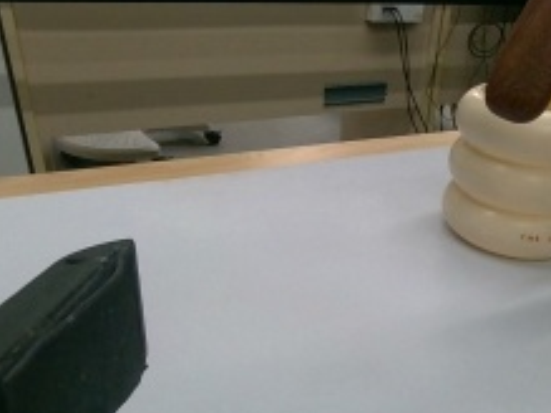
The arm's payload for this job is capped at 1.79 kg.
**i need the depth for the spot at (408,167)
(in cm) Roughly is fine. Use a full sentence.**
In this image, the depth of the spot at (408,167) is roughly 49 centimetres.

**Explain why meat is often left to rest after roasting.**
Resting lets the juices settle back into the meat so it stays moist when cut.

**Give me the range from the camera to the cup located at (529,172). (in cm) Roughly is fine. Use a full sentence.**
The cup located at (529,172) lies at roughly 32 centimetres from the camera.

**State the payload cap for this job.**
1.79 kg

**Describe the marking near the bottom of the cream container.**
It has small reddish-brown lettering, partly cut off by the edge of the photo.

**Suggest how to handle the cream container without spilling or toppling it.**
Grip its sides firmly, keep it upright

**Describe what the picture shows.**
A cream, ringed container with a brown piece sticking out of it stands on a white tabletop, with a dark gripper finger at the lower left and a beige wall and cables behind.

